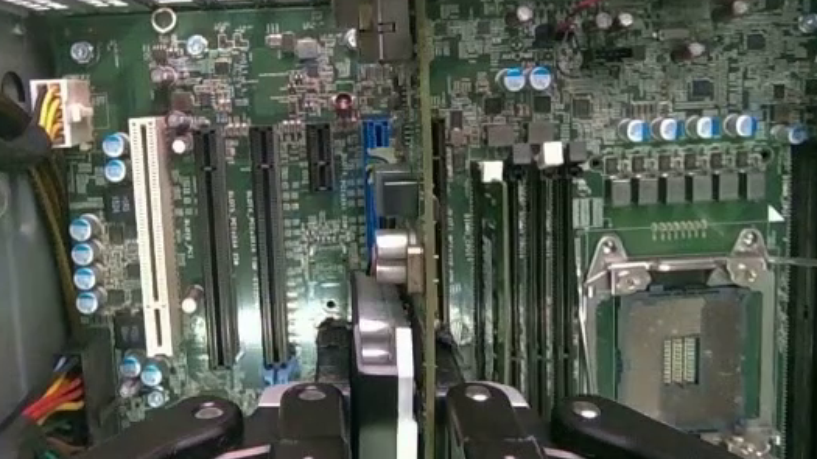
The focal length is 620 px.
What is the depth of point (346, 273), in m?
0.231
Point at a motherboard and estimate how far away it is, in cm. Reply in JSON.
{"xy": [617, 143], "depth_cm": 23.0}
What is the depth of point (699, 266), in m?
0.226
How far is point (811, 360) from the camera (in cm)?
23.9
